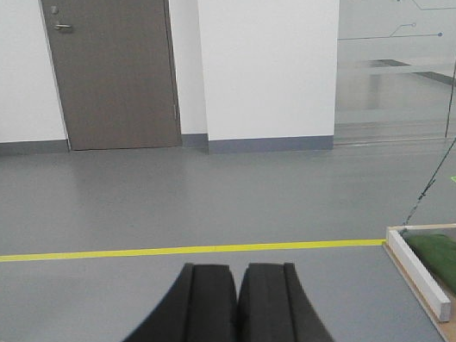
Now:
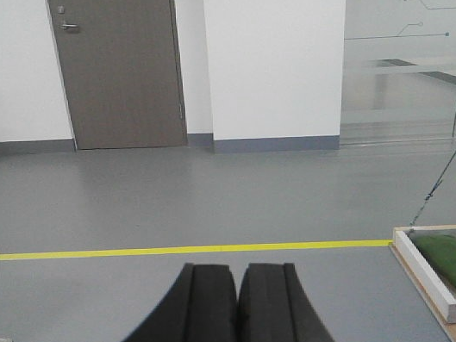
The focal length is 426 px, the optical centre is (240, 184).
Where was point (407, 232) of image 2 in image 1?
[400, 231]
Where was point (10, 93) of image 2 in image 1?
[3, 93]
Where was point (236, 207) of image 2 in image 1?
[231, 207]
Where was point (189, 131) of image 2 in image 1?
[183, 131]
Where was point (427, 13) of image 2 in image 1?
[419, 13]
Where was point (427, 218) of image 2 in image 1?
[421, 217]
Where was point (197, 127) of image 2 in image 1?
[192, 127]
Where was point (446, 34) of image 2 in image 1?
[439, 34]
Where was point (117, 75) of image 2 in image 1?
[111, 75]
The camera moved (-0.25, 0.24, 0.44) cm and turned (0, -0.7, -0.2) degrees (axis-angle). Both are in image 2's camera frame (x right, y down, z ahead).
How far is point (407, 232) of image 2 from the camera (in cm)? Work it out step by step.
Match in image 1: (400, 231)
Lens distortion: small
With the camera's turn undone = (400, 231) rotated by (0, 0.7, 0.2) degrees = (406, 232)
Shift in x = 406 - 407 = -1 px, too small to triangulate
Estimated depth ≈ 182.3 cm
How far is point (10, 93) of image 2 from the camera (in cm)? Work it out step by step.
Match in image 1: (3, 93)
Lens distortion: small
With the camera's turn undone = (3, 93) rotated by (0, 0.7, 0.2) degrees = (10, 93)
Shift in x = 10 - 10 = 0 px, too small to triangulate
Estimated depth ≈ 334.1 cm
